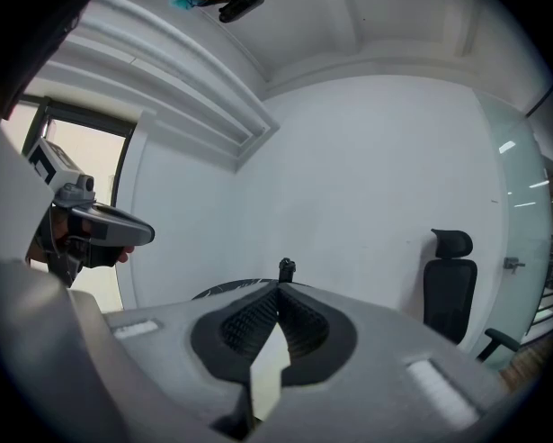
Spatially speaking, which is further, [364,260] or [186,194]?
[186,194]

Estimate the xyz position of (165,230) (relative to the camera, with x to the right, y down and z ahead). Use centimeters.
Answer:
(-90.6, 7.6, 93.5)

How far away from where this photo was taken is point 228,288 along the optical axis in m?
0.722

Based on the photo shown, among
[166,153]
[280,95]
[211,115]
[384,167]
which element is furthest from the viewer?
[280,95]

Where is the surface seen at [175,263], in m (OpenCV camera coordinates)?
(-0.882, 0.373, 1.010)

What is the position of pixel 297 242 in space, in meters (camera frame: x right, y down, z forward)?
(0.166, 0.170, 1.079)

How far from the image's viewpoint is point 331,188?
0.968 metres

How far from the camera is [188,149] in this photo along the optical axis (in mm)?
1017

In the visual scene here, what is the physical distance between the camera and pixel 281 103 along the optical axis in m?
1.268

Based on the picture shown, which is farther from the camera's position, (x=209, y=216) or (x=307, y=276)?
(x=209, y=216)

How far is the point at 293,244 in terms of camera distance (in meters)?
1.092

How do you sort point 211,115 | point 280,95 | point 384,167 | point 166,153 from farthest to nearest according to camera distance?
point 280,95 → point 211,115 → point 166,153 → point 384,167

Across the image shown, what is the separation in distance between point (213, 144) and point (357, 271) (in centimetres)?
172.0

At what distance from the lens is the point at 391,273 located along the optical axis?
2.350 ft

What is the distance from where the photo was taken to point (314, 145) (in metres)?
1.055

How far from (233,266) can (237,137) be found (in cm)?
151.9

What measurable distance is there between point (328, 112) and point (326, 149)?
40.8cm

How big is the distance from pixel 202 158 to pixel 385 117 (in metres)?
1.658

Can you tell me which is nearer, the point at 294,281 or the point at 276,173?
the point at 294,281

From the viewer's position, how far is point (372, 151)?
81.5 centimetres

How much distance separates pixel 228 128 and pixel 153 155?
852 millimetres

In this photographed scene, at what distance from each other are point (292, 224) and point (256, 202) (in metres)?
0.444

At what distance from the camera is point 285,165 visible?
1185mm
